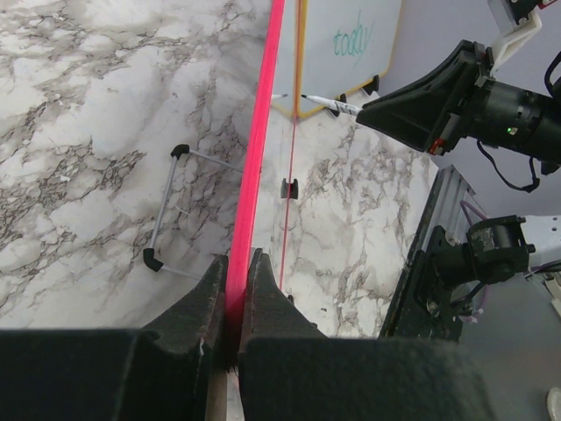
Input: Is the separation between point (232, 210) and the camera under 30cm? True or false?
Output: False.
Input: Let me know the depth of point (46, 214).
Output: It's roughly 32.0cm from the lens.
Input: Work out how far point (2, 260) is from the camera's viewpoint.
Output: 28.7cm, roughly.
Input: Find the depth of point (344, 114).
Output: Close to 70.3cm.
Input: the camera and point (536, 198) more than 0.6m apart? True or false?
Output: True.
